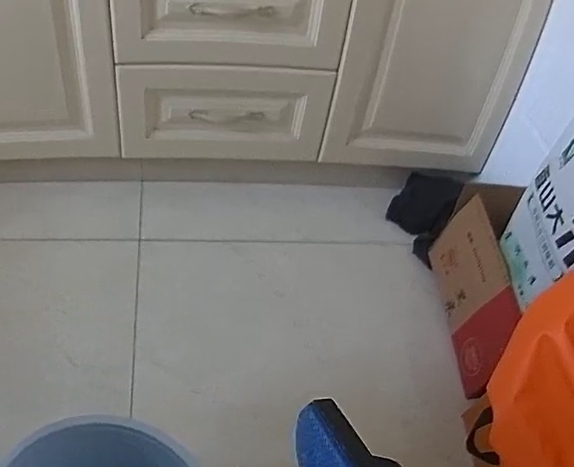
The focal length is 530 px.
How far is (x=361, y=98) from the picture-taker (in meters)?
0.974

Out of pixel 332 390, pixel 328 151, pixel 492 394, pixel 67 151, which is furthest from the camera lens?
pixel 328 151

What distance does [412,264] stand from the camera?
3.478 ft

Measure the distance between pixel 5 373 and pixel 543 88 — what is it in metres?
1.089

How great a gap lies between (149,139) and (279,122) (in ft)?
0.817

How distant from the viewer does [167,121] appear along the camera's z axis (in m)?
0.947

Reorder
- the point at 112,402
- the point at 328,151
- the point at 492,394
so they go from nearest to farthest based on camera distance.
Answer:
the point at 492,394
the point at 112,402
the point at 328,151

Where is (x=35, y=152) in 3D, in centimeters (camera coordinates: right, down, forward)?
(-47.8, -16.4, 94.3)

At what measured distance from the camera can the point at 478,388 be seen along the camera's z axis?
856mm

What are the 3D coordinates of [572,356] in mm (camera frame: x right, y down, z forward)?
(321, 121, 511)

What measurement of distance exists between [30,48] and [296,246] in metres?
0.604

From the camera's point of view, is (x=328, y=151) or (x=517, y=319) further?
(x=328, y=151)

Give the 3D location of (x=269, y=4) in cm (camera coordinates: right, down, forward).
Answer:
(-1.0, -36.4, 80.4)

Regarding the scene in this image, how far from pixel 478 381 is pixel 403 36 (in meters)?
0.591

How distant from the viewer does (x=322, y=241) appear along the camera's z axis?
41.49 inches

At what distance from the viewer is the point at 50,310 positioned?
0.834 metres

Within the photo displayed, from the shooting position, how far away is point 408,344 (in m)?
0.935

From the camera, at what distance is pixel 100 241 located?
95.1 centimetres

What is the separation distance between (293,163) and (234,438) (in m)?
0.564

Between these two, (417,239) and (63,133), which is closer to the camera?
(63,133)

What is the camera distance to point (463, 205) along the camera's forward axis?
3.079 ft

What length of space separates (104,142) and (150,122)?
0.102m

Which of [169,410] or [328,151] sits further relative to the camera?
[328,151]
